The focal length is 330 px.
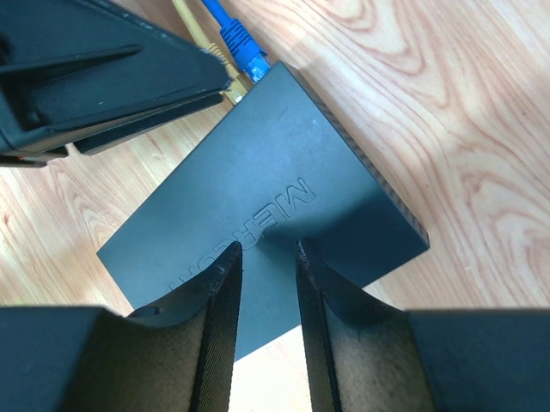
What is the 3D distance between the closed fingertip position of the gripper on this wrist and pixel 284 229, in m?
0.01

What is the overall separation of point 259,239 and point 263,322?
43mm

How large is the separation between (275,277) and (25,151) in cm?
11.0

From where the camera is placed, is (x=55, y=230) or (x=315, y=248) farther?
(x=55, y=230)

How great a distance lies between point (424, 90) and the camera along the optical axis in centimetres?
14.2

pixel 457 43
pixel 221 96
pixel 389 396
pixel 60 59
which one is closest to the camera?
pixel 389 396

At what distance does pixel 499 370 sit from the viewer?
3.0 cm

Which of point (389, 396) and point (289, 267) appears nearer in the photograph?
point (389, 396)

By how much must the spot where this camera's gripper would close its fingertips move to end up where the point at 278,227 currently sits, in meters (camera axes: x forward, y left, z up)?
(0.003, -0.005, 0.010)

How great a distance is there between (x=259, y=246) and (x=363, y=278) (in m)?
0.05

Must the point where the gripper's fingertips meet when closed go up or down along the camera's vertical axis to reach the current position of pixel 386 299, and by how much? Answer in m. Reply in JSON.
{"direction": "down", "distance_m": 0.027}

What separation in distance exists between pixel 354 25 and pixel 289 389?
0.652ft

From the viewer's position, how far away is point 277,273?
0.16 metres

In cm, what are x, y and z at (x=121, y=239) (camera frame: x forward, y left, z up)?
(19.1, 8.6, -2.0)

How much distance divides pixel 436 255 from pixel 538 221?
0.04 m

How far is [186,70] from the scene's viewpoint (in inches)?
5.19

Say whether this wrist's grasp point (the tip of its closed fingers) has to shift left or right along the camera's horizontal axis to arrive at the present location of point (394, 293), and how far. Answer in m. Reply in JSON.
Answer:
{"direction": "right", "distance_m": 0.062}

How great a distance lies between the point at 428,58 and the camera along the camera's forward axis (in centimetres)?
13.9

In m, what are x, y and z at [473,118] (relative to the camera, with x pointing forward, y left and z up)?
(0.137, -0.084, 0.036)

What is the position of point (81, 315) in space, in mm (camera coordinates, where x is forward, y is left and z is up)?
(34, 19, -11)

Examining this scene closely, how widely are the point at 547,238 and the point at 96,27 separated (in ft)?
0.64

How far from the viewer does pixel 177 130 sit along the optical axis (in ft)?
0.63

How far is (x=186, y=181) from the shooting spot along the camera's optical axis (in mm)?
167

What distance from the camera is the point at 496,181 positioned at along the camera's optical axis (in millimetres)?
138

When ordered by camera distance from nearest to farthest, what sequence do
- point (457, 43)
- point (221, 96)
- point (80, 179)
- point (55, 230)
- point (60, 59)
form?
point (60, 59) < point (457, 43) < point (221, 96) < point (80, 179) < point (55, 230)

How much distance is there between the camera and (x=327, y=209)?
14.2 centimetres

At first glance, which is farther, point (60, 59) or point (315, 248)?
point (315, 248)
